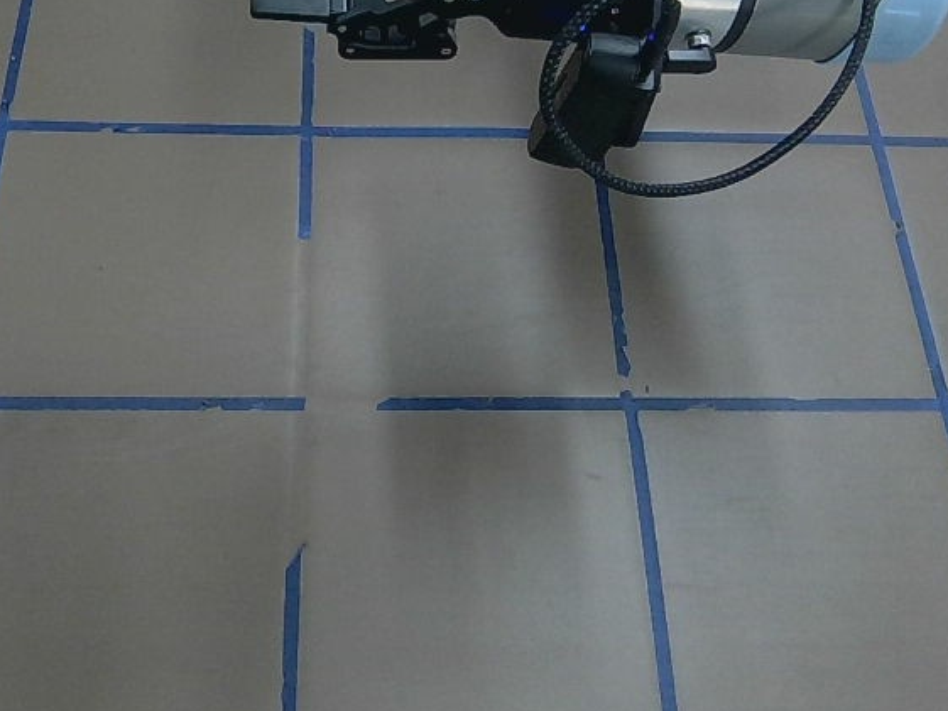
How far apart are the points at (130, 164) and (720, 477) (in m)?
0.511
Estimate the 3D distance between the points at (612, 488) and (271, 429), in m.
0.245
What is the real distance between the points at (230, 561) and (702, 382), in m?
0.365
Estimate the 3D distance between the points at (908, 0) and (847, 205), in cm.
44.8
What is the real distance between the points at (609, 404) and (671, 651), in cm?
17.5
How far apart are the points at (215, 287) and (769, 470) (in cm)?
42.8
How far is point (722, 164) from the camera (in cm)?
98.4
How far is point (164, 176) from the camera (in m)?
0.943
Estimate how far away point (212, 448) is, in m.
0.834
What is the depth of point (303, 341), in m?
0.875
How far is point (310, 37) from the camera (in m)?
1.014
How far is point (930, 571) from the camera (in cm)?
81.2
